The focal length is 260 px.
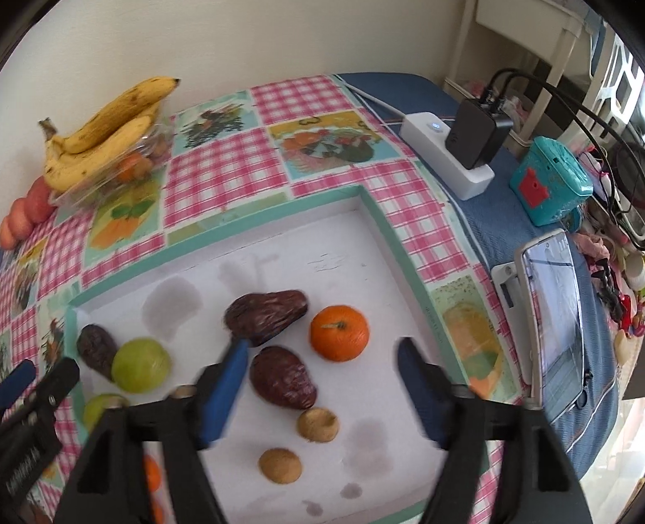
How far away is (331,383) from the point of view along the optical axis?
5.89 inches

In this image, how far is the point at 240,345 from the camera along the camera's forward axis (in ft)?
0.325

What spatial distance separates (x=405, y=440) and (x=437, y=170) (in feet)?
0.807

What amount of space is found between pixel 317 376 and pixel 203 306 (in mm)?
96

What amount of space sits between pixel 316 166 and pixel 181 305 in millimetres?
165

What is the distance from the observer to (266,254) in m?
0.188

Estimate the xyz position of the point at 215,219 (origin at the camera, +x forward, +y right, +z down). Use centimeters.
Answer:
(20.0, -9.0, -3.6)

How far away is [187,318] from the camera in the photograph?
0.546 ft

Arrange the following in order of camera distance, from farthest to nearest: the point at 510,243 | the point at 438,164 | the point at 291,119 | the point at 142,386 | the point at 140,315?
the point at 291,119 > the point at 438,164 > the point at 510,243 > the point at 140,315 > the point at 142,386

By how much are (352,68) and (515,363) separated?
0.463 meters

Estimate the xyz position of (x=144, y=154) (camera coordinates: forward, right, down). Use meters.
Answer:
(0.201, -0.183, -0.114)

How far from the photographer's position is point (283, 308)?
0.492 feet

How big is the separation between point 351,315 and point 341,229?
78 mm

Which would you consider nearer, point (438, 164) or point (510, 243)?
point (510, 243)

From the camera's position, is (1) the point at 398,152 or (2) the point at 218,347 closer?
(2) the point at 218,347

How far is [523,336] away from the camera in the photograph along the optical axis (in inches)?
6.27

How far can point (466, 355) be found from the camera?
159mm

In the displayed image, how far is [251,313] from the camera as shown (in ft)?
0.466

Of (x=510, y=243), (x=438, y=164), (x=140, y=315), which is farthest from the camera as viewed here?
(x=438, y=164)

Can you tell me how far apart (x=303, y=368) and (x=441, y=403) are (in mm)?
87

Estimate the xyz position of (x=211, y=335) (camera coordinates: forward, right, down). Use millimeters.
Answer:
(162, -78, 51)

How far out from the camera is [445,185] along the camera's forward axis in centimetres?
23.1
